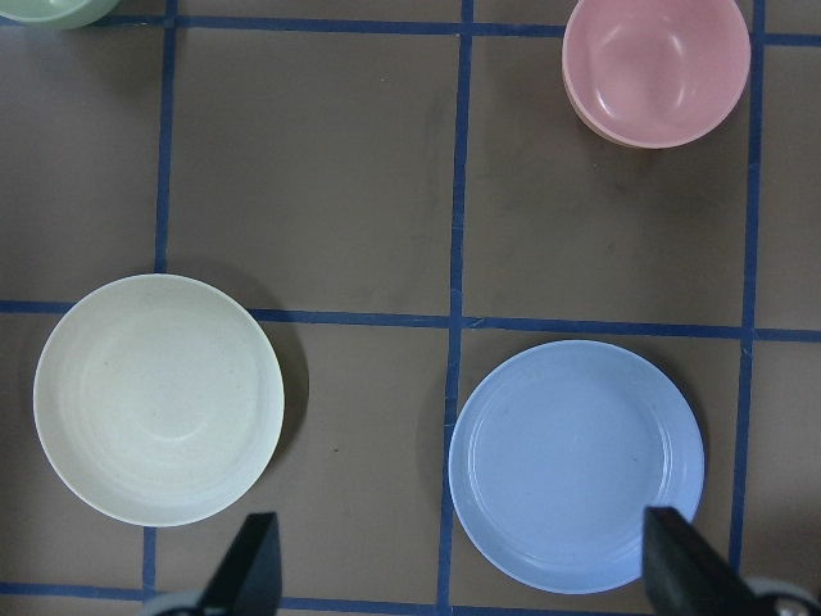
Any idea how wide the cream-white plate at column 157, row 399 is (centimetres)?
20.0
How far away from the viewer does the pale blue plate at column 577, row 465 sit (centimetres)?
48.9
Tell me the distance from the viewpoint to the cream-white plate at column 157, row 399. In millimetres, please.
494
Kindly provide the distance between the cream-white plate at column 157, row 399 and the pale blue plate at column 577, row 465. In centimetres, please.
35.1
